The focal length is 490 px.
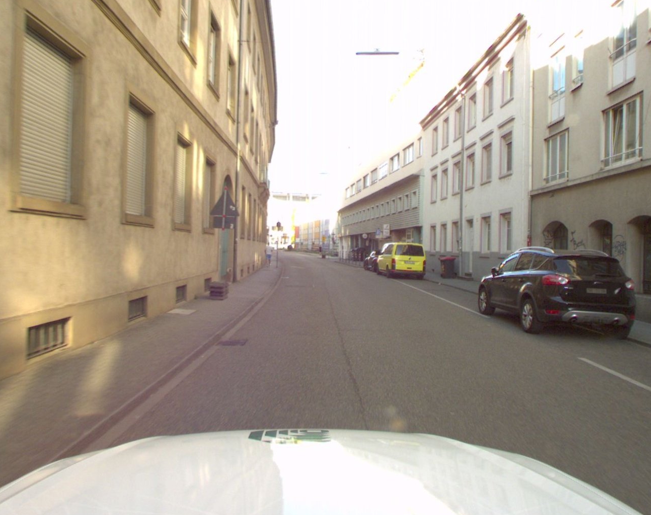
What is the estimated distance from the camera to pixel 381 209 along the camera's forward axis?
44241mm

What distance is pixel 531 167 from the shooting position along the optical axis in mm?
17727

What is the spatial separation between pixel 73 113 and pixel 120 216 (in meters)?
1.88

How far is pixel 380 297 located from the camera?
50.0ft

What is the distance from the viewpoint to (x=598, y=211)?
540 inches

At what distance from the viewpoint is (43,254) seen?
5717mm

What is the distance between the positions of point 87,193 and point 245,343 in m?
3.27

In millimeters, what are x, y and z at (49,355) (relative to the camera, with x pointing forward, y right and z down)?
(5853, -3447, 1197)

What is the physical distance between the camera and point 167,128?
33.5 feet

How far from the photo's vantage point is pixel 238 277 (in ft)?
64.0

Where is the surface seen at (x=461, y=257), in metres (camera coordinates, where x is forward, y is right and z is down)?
(25.52, 6.68, -0.04)

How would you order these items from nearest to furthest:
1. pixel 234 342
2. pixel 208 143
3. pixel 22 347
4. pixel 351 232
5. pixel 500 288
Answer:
1. pixel 22 347
2. pixel 234 342
3. pixel 500 288
4. pixel 208 143
5. pixel 351 232

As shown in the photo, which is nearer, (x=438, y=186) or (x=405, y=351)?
(x=405, y=351)

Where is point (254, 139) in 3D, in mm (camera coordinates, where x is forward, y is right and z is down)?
(24419, -3729, -5871)

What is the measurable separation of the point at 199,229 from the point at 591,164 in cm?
1084

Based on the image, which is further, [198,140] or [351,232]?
[351,232]

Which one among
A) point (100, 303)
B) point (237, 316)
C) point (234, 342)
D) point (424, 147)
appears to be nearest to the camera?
point (100, 303)

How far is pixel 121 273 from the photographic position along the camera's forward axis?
317 inches

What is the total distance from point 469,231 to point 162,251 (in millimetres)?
18192

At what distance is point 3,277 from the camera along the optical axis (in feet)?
16.2

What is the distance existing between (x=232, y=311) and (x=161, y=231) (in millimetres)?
2348

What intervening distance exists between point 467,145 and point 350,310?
1588 centimetres

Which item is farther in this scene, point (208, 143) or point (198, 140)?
point (208, 143)
